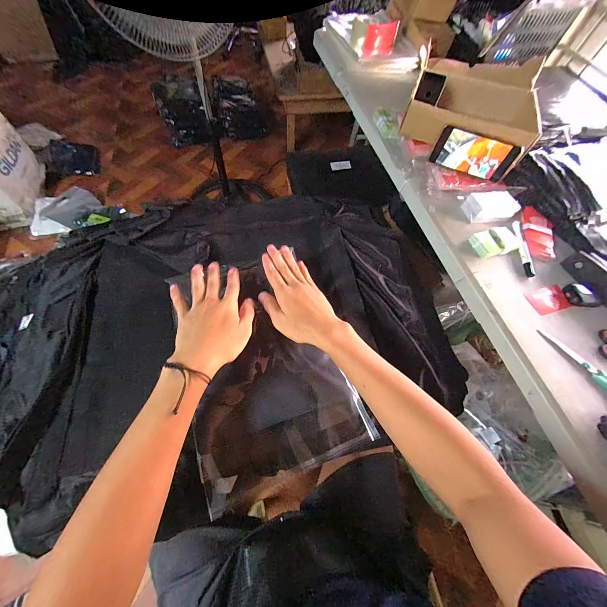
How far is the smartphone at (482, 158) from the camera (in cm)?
55.9
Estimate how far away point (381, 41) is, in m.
0.841
